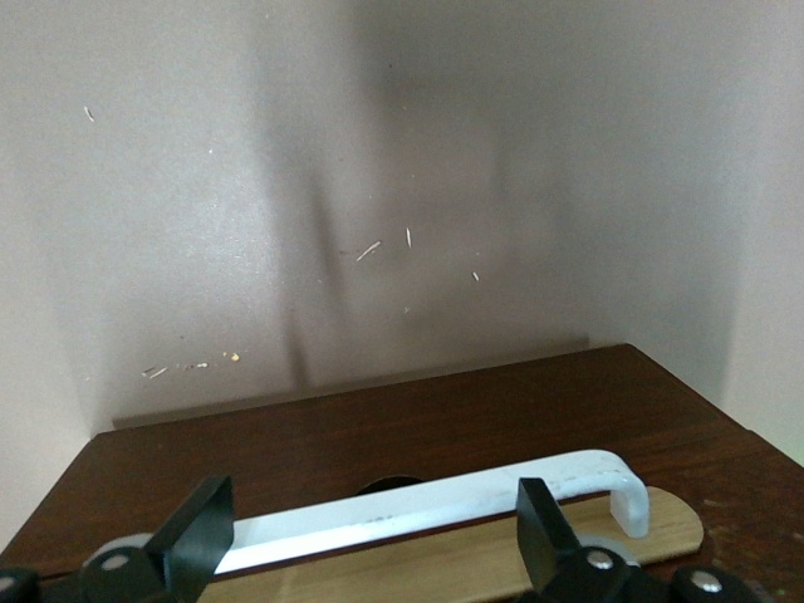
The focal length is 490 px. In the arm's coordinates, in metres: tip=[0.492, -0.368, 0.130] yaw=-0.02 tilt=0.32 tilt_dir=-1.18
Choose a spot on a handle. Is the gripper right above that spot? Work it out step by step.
Handle: at (427, 503)
Going straight down, the gripper lands at: (375, 491)
Error right in the image ≈ 0.017 m
Error up in the image ≈ 0.002 m
Image right, in the arm's axes = (cos(yaw), sin(yaw)) = (cos(-0.02), sin(-0.02)) = (1.000, -0.020)
Image up, in the arm's axes = (-sin(yaw), cos(yaw)) = (0.020, 1.000)
Move = error right × image right + error up × image up = 0.017 × (1.000, -0.020) + 0.002 × (0.020, 1.000) = (0.017, 0.002) m
Target = tip + move = (0.492, -0.368) + (0.017, 0.002) = (0.509, -0.366) m
Distance to move = √(0.017² + 0.002²) = 0.017 m
Lined up (within 0.02 m)? 0.017 < 0.02, so yes
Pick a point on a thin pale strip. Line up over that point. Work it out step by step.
Thin pale strip: at (503, 558)
Going straight down, the gripper lands at: (375, 491)
Error right in the image ≈ 0.044 m
Error up in the image ≈ -0.026 m
Image right, in the arm's axes = (cos(yaw), sin(yaw)) = (cos(-0.02), sin(-0.02)) = (1.000, -0.020)
Image up, in the arm's axes = (-sin(yaw), cos(yaw)) = (0.020, 1.000)
Move = error right × image right + error up × image up = 0.044 × (1.000, -0.020) + (-0.026) × (0.020, 1.000) = (0.043, -0.027) m
Target = tip + move = (0.492, -0.368) + (0.043, -0.027) = (0.535, -0.395) m
Distance to move = √(0.043² + (-0.027)²) = 0.051 m
Lined up to begin with (within 0.02 m)? 0.051 ≥ 0.02, so no
